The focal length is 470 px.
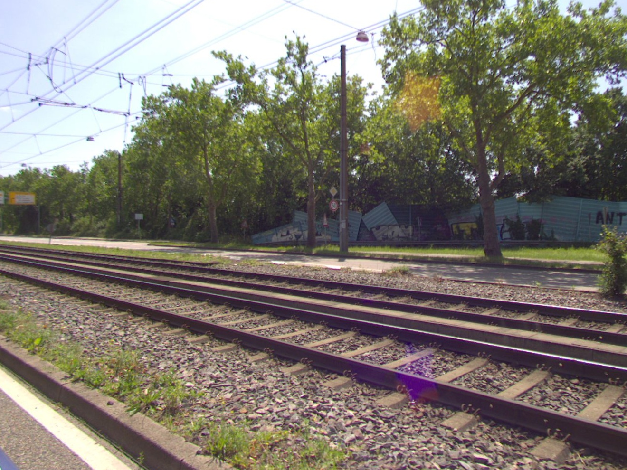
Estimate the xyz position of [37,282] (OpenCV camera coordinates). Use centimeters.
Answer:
(-822, 136, 1522)

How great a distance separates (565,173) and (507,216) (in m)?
6.17

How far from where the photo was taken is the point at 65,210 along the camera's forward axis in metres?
77.2

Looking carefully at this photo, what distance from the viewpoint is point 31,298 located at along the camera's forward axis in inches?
427

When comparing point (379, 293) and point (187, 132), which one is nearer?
point (379, 293)

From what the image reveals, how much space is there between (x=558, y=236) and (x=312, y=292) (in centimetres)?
3566

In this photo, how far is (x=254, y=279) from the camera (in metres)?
13.9

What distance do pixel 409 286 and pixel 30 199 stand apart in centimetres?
8880

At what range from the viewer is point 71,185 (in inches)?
3014

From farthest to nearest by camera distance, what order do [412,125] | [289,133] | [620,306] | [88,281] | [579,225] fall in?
[579,225] > [289,133] > [412,125] > [88,281] > [620,306]

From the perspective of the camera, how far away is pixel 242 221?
5345 centimetres

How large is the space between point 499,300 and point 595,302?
1790 mm

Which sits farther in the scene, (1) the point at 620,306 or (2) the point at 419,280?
(2) the point at 419,280

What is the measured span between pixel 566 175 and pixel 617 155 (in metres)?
4.78

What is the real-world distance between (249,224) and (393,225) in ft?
60.8

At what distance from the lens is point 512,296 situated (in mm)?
9768

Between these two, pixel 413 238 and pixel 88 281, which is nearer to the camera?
pixel 88 281

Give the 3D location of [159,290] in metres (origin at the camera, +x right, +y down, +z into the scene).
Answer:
(-3.50, 1.23, 11.37)

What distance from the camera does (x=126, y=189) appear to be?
3282 inches

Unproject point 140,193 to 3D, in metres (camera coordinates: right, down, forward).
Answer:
(-25.95, -6.10, 74.88)

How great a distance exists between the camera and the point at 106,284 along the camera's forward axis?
13.6 meters

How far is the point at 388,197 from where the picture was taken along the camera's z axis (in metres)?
46.1

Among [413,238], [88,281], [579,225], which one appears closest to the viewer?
[88,281]
